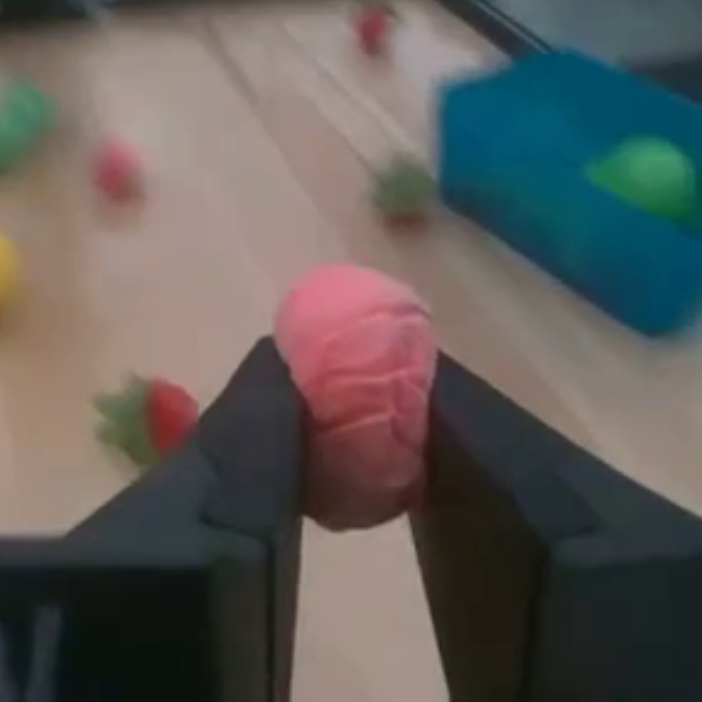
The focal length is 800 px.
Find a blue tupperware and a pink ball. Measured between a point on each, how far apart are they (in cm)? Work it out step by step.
Blue tupperware: pixel (536, 116), depth ≈ 53.3 cm
Pink ball: pixel (357, 337), depth ≈ 9.1 cm
Offset in the image plane ≈ 19.5 cm
Depth offset = 53.3 − 9.1 = 44.2 cm
Total distance = √(offset in the image plane² + depth offset²) = √(19.5² + 44.2²) = 48.3 cm
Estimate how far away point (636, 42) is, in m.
2.84
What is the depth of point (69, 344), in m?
0.38
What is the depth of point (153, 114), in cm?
55.3
